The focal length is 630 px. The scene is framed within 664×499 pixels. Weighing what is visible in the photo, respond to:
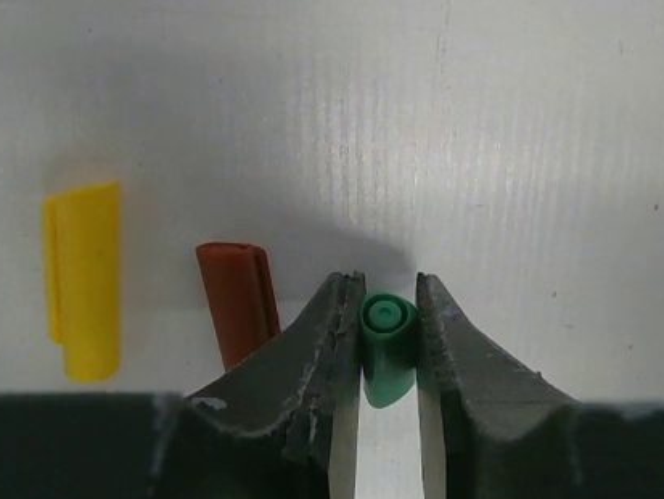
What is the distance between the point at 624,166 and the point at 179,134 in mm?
114

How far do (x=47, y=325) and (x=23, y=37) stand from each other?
0.059 metres

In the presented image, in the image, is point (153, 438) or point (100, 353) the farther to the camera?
point (100, 353)

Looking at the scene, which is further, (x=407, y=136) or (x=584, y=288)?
(x=584, y=288)

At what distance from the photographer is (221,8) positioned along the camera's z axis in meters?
0.130

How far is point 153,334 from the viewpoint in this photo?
0.146 meters

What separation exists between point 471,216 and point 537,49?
0.144ft

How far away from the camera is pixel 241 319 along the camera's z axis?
0.141 m

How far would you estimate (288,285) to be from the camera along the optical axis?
0.150 meters

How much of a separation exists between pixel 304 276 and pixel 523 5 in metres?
0.083

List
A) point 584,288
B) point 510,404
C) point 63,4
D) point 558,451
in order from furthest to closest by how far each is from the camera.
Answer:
point 584,288, point 63,4, point 510,404, point 558,451

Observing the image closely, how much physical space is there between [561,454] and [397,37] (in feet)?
0.401

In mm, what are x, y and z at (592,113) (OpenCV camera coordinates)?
(67, -35, 155)

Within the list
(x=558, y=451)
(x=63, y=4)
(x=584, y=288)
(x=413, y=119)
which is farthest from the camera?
(x=584, y=288)

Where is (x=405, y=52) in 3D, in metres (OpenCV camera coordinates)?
(0.017, -0.045, 0.140)

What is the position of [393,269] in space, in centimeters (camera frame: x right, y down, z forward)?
(1.5, 0.5, 15.4)

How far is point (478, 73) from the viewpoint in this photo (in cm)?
14.6

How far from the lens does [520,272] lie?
0.163 meters

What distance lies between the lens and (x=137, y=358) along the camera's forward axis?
0.480 ft

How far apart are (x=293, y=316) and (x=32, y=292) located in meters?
0.056

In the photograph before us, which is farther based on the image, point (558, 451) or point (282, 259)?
point (282, 259)

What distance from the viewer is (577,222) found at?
163mm

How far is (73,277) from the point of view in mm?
130
